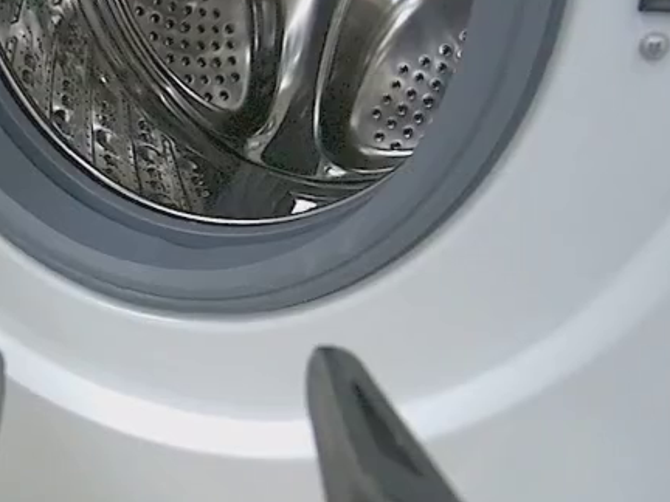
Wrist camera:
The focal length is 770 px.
Operator: What depth would a depth sensor at the camera report for the surface at [619, 443], in centimetres? Answer in a sentence.
Robot: It's roughly 34.9 cm from the lens.
Operator: So how far away from us is the surface at [106, 247] in this picture, in centimetres? Answer in a sentence.
Robot: The depth is 41.1 cm.
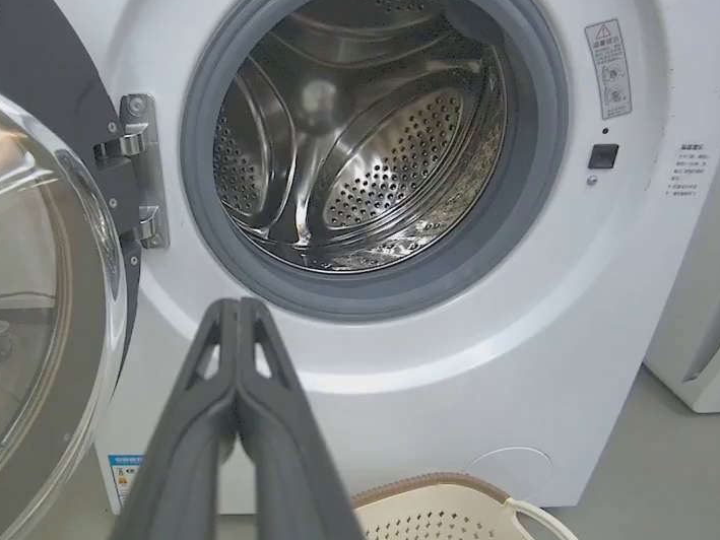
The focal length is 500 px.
Operator: What depth would a depth sensor at the camera report for the surface at [343, 196], in centimetres? Answer in a sentence.
Robot: It's roughly 85.9 cm from the lens.
Operator: So how far away from us is the surface at [224, 61] in this picture, in centimetres? Answer in a sentence.
Robot: The depth is 39.2 cm.
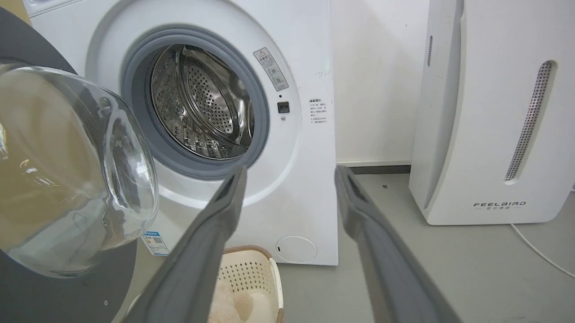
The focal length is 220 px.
Operator: What depth would a depth sensor at the camera report for the surface at [467, 67], in centimetres? Answer in a sentence.
Robot: It's roughly 47.1 cm from the lens.
Operator: So how far away from us is the surface at [404, 32] in this picture, in centimetres? Answer in a sentence.
Robot: The depth is 75.9 cm.
